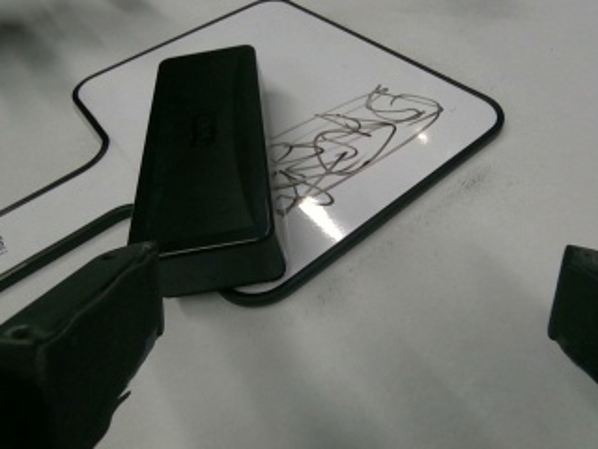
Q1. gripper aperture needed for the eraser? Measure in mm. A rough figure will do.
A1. 48 millimetres.

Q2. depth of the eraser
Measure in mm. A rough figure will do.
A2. 154 millimetres.

